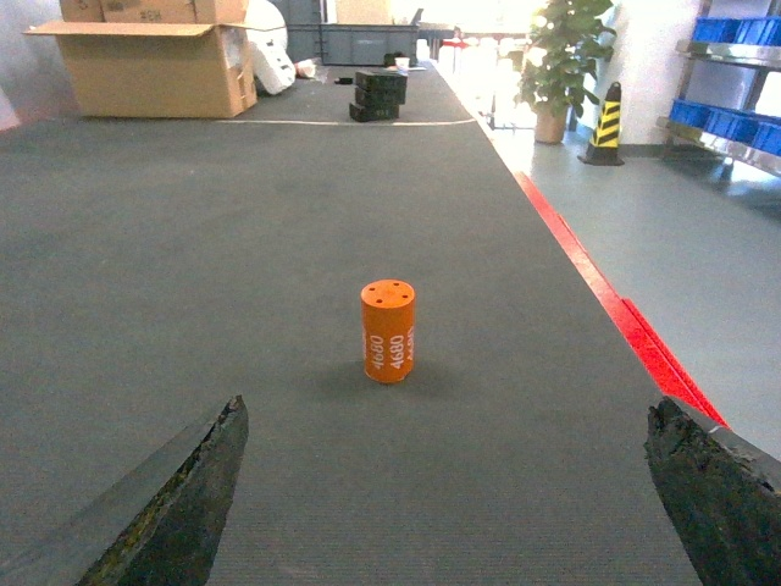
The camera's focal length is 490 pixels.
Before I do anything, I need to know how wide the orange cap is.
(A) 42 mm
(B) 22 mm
A
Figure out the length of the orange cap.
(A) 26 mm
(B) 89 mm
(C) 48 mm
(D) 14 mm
B
